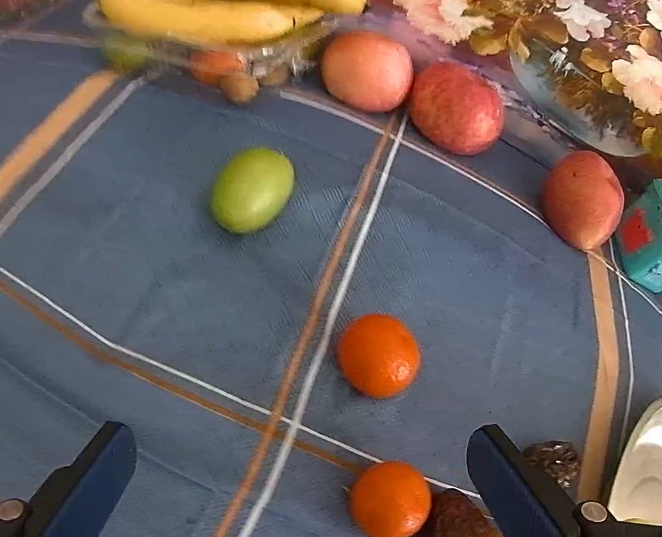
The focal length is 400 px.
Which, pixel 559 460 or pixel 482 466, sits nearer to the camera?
pixel 482 466

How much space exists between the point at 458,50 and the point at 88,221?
31.7 centimetres

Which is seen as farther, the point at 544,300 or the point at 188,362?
the point at 544,300

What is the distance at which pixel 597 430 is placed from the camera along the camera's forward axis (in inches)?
8.34

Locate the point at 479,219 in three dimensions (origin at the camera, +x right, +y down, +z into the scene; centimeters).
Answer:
(10.6, -3.6, 26.9)

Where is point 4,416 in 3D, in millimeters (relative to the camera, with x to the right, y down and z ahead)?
(-153, 66, 130)

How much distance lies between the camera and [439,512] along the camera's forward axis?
15.0 cm

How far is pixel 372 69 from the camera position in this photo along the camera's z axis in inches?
10.53

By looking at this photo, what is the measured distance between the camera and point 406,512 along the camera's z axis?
0.458ft

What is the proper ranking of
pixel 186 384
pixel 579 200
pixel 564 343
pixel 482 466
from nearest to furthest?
pixel 482 466
pixel 186 384
pixel 564 343
pixel 579 200

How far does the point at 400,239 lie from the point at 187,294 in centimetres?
12.8

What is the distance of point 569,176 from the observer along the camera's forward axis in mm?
267

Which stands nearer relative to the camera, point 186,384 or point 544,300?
point 186,384

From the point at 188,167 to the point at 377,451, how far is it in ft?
0.632

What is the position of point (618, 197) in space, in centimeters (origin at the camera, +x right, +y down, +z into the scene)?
(23.0, -6.2, 25.5)

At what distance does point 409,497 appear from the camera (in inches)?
5.62

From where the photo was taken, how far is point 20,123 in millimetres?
216

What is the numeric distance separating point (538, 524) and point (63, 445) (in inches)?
7.12

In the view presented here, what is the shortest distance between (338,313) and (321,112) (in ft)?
0.530

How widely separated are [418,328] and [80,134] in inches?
9.86

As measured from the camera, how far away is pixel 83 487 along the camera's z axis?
6.4cm

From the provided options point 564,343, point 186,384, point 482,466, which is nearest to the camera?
point 482,466

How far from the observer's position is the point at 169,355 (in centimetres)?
17.1
